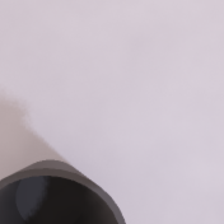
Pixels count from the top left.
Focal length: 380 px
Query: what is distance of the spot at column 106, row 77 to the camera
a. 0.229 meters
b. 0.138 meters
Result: a
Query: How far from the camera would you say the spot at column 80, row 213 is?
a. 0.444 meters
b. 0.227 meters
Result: b
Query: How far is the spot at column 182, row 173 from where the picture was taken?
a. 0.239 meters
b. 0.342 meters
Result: a
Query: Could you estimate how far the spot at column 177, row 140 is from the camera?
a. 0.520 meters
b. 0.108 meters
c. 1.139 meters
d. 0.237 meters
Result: d
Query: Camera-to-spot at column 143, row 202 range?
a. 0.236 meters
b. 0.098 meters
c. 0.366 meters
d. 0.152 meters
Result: a
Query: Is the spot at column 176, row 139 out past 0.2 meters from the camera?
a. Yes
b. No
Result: a
